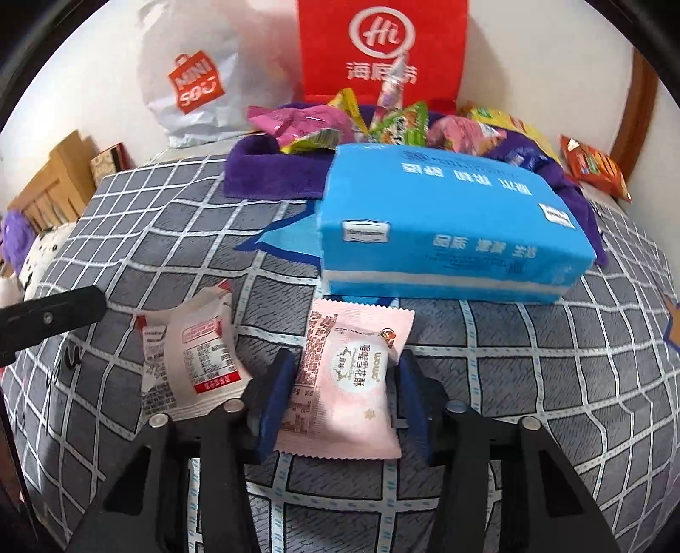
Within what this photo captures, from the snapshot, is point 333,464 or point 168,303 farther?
point 168,303

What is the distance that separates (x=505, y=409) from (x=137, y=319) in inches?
8.19

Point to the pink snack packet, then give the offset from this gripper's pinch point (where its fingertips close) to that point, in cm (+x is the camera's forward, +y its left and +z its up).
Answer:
(349,383), offset (-2.9, 0.0, -0.1)

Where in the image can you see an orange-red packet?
(595, 166)

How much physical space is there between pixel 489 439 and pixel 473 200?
104 millimetres

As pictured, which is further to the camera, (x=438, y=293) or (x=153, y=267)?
(x=153, y=267)

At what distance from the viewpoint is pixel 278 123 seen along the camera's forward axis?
7.28 inches

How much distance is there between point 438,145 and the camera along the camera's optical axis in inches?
9.01

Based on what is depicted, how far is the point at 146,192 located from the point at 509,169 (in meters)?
0.363

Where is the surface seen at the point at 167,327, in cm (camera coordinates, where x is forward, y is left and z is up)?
(11.6, 9.6, -2.0)

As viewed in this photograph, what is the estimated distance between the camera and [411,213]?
107 millimetres

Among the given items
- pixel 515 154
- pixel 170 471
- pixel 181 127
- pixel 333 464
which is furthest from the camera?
pixel 181 127

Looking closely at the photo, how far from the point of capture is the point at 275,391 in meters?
0.086

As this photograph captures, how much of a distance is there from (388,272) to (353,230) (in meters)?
0.032

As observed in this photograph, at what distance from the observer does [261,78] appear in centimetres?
26.9

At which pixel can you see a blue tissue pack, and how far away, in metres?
(446, 221), 0.104 metres

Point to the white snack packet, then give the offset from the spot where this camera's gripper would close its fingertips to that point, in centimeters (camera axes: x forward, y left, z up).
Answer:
(196, 357), offset (-2.4, 7.0, 0.5)

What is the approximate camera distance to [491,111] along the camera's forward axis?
311 mm

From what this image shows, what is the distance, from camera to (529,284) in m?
0.123

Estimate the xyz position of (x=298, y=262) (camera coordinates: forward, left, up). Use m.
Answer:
(0.164, 0.030, 0.017)

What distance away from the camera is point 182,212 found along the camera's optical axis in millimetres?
202
